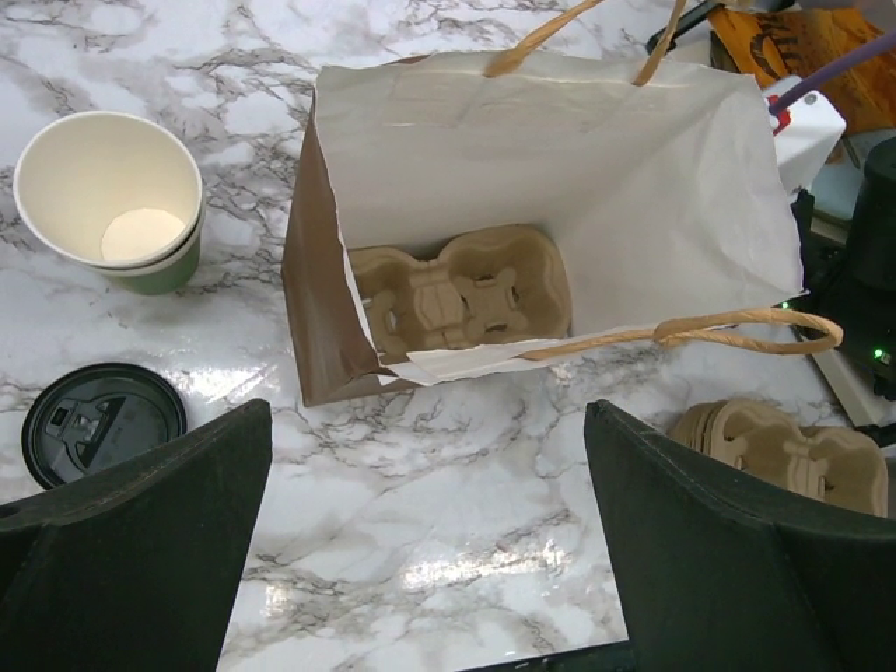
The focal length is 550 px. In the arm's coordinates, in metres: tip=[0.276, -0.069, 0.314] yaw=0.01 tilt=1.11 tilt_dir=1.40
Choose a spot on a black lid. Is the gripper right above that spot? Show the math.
Black lid: pixel (104, 413)
Where the gripper would land: (311, 442)
Offset right in the image ≈ -0.139 m
Offset up in the image ≈ 0.017 m
Image right, in the arm's axes = (cos(yaw), sin(yaw)) = (cos(0.01), sin(0.01)) = (1.000, 0.010)
Image up, in the arm's axes = (-sin(yaw), cos(yaw)) = (-0.010, 1.000)
Move = offset right × image right + offset up × image up = -0.139 × (1.000, 0.010) + 0.017 × (-0.010, 1.000) = (-0.139, 0.016) m
Goal = tip + move = (0.276, -0.069) + (-0.139, 0.016) = (0.137, -0.053) m
Length of the move = √((-0.139)² + 0.016²) = 0.140 m
Lined up (within 0.02 m)? 0.140 ≥ 0.02, so no
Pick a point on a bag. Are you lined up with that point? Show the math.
Bag: pixel (651, 182)
Where the gripper would land: (311, 442)
Offset right in the image ≈ 0.165 m
Offset up in the image ≈ 0.144 m
Image right, in the arm's axes = (cos(yaw), sin(yaw)) = (cos(0.01), sin(0.01)) = (1.000, 0.010)
Image up, in the arm's axes = (-sin(yaw), cos(yaw)) = (-0.010, 1.000)
Move = offset right × image right + offset up × image up = 0.165 × (1.000, 0.010) + 0.144 × (-0.010, 1.000) = (0.164, 0.146) m
Goal = tip + move = (0.276, -0.069) + (0.164, 0.146) = (0.440, 0.077) m
Length of the move = √(0.164² + 0.146²) = 0.220 m
Lined up (within 0.02 m)? 0.220 ≥ 0.02, so no
